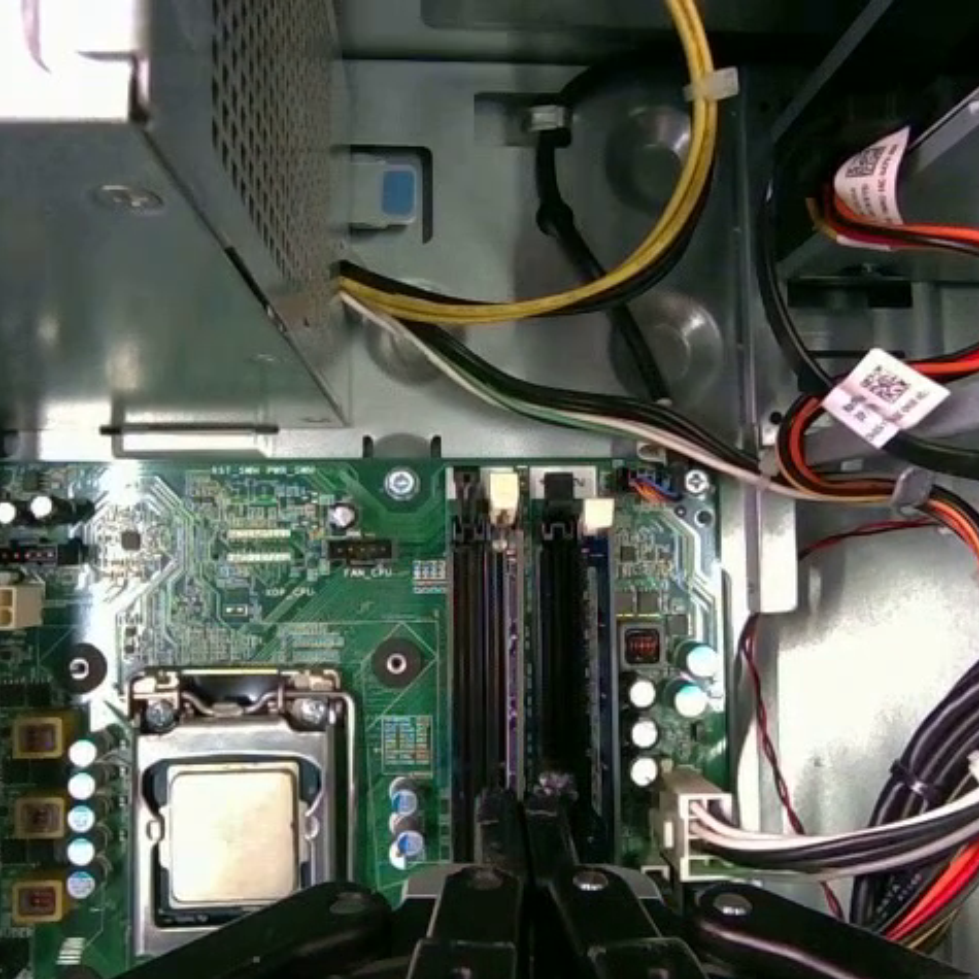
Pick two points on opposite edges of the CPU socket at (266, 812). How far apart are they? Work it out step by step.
Physical span ~ 5.1 cm
Edge pixels: (133, 814), (356, 812)
Span in pixels = sqrt((356 - 133)**2 + (814 - 812)**2) = 223 px
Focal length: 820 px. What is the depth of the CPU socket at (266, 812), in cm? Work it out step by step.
Depth = focal length * physical span / span in pixels = 820 * 5.1 / 223 = 18.8 cm
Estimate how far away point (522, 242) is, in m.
0.216
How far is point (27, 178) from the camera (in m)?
0.068
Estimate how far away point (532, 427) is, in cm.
21.1
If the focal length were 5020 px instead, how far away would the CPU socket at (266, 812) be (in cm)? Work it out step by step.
Depth = focal length * physical span / span in pixels = 5020 * 5.1 / 223 = 114.8 cm
